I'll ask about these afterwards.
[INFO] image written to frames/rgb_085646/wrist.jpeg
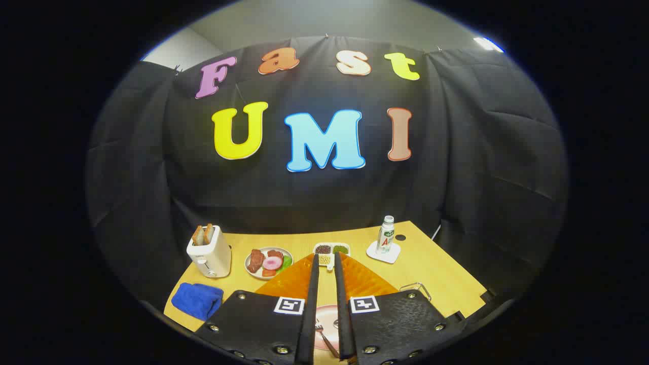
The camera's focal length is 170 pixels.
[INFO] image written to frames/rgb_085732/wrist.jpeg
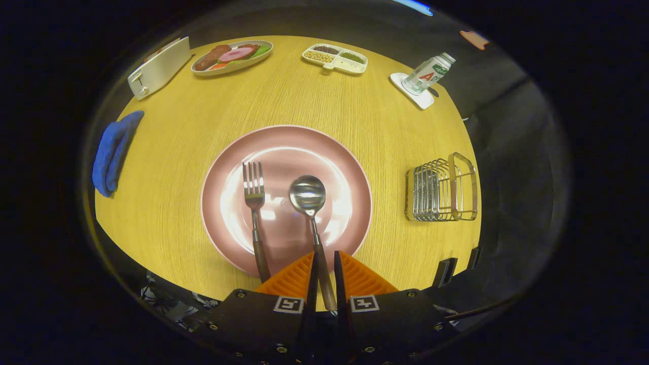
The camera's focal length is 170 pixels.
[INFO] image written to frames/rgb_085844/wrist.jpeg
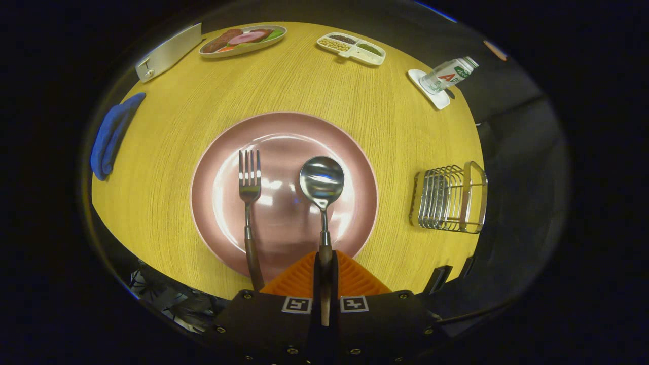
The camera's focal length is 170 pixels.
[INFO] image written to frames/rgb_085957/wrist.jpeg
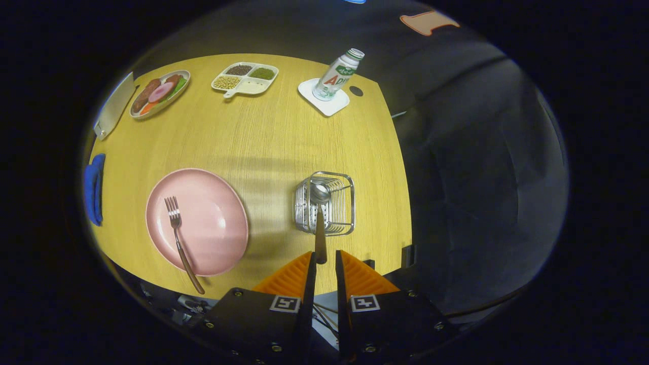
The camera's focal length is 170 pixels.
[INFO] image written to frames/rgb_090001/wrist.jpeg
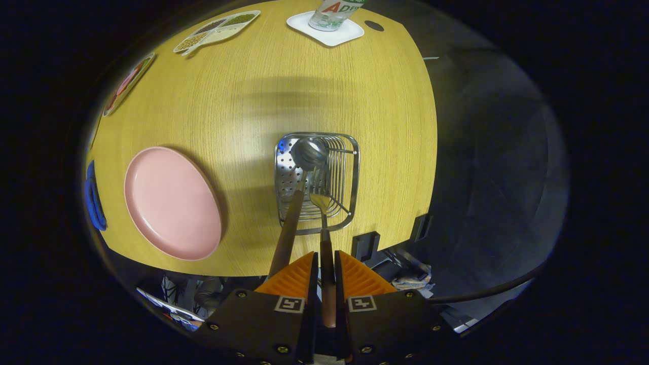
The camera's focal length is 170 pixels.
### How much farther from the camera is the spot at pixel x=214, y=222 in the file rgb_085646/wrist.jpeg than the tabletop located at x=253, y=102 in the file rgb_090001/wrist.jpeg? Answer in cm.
57.0

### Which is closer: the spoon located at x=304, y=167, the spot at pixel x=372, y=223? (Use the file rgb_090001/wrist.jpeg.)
spoon located at x=304, y=167

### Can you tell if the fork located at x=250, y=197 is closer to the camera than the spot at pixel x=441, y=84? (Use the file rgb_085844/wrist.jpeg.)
yep

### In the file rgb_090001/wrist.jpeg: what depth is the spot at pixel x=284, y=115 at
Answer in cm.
20.9

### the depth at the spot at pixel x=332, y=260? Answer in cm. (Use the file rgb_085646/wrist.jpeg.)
58.4

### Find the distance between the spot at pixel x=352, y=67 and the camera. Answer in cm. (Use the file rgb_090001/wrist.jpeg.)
21.2

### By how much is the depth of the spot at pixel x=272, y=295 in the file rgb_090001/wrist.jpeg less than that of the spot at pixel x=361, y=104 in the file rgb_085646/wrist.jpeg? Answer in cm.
63.2

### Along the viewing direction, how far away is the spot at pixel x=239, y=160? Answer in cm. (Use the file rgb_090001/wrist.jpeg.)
20.7

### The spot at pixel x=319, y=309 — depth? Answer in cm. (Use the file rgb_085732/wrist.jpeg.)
17.4

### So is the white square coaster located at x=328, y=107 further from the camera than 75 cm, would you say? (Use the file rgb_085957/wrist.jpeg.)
nope

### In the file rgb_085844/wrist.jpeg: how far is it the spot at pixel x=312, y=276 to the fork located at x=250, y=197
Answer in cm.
11.1

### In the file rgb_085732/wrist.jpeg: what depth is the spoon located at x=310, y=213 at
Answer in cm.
18.8

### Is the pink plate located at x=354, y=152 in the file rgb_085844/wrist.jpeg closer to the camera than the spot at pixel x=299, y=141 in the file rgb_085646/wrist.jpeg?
yep

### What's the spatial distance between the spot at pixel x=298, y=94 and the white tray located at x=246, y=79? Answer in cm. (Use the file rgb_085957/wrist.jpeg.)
15.7

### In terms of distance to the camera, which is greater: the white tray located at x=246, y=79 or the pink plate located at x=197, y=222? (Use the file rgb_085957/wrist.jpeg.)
white tray

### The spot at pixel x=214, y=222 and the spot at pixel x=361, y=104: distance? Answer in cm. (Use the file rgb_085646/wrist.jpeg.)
105.0

